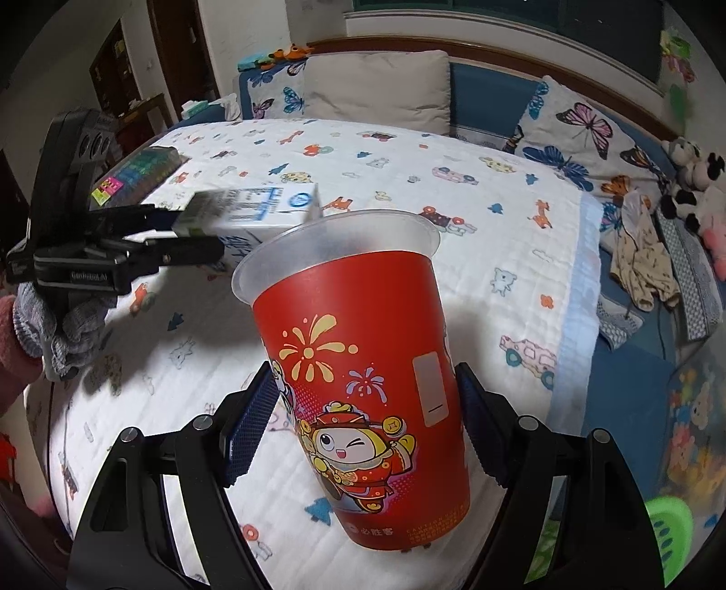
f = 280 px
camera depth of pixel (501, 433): 0.069 m.
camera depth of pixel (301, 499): 0.120 m.
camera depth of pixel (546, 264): 0.203 m.
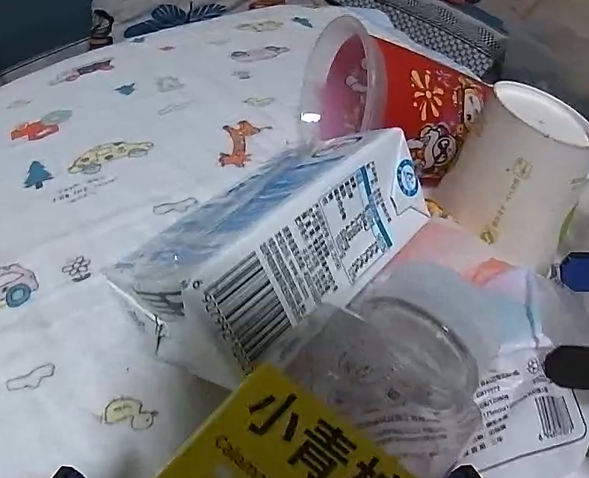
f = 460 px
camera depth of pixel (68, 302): 0.181 m.
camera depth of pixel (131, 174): 0.245 m.
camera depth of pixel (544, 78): 0.779 m.
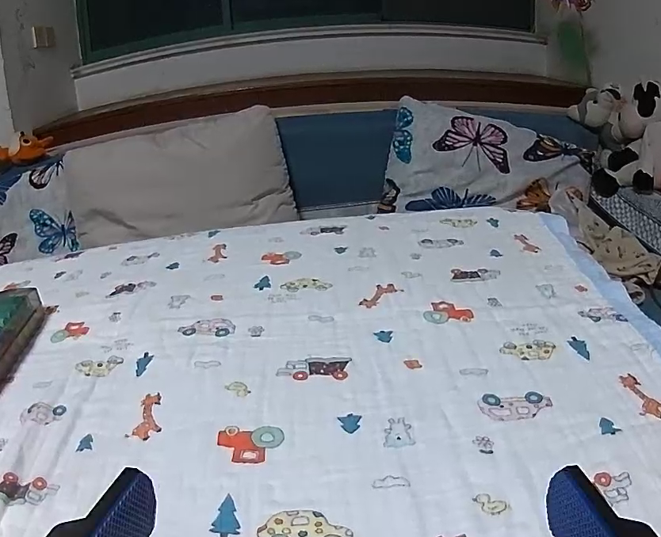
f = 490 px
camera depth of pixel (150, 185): 1.171 m.
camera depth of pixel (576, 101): 1.577 m.
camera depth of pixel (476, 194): 1.228 m.
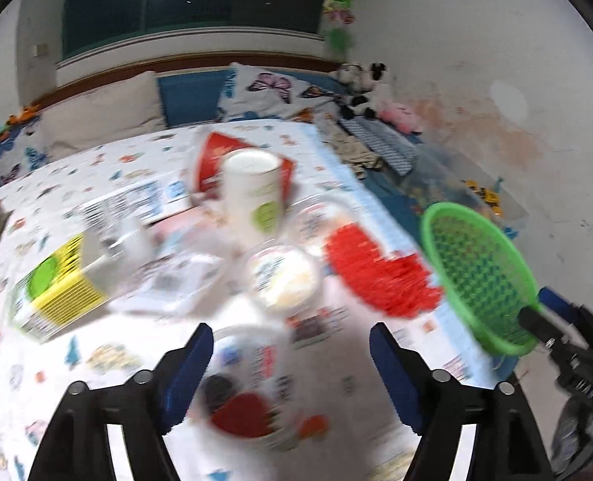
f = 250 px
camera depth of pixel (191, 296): 0.151 m.
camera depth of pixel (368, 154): 1.058 m.
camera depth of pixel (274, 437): 0.118 m.
